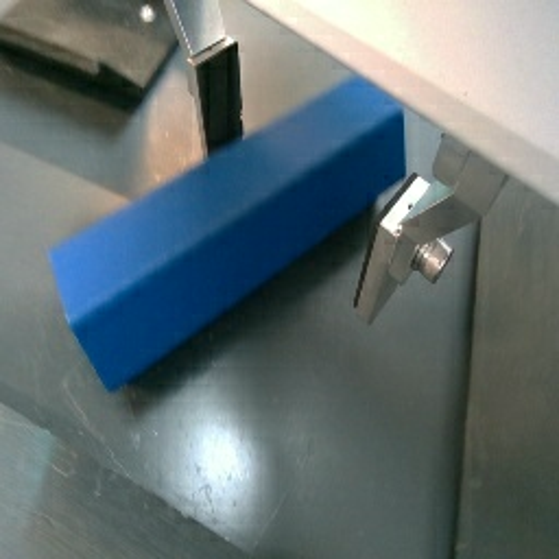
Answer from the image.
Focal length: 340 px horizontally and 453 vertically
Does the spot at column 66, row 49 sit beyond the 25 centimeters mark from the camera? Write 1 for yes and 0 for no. 0
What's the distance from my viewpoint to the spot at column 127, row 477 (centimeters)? Around 13.4 centimeters.
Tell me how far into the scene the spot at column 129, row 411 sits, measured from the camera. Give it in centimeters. Around 14.3 centimeters.
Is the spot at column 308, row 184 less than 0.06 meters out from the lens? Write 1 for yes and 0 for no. 0
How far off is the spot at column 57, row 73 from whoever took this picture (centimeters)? Around 22.3 centimeters.
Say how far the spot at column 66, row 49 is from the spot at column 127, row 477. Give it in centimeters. Around 16.1 centimeters.
